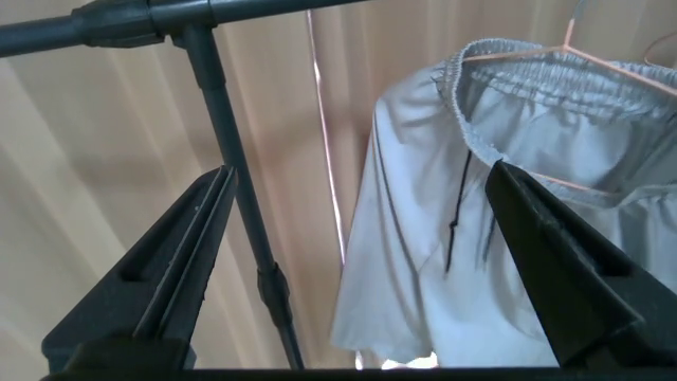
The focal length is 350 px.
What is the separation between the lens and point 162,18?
23.7 centimetres

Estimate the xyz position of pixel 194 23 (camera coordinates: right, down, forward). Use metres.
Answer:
(-0.101, -0.119, 0.244)

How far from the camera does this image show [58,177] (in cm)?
45.1

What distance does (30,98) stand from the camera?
39.5 centimetres

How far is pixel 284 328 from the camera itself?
0.430 m

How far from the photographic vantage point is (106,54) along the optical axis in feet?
1.284

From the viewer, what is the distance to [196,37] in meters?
0.249

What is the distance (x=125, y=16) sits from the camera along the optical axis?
232 millimetres

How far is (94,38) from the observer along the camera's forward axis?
9.40 inches

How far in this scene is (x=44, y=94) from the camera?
39.7 centimetres
